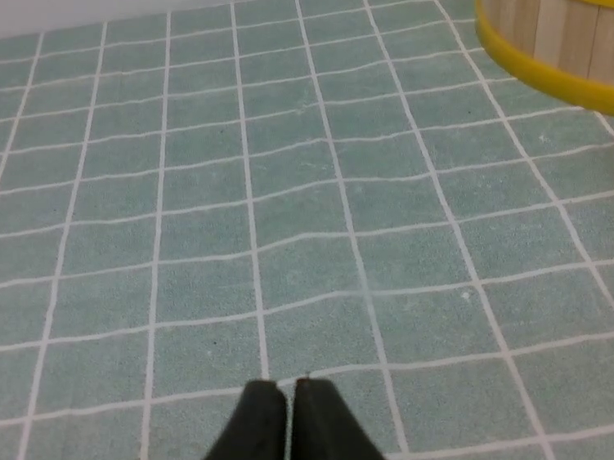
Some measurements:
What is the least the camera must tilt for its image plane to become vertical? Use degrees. 41
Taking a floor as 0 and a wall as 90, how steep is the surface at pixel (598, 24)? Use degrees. 88
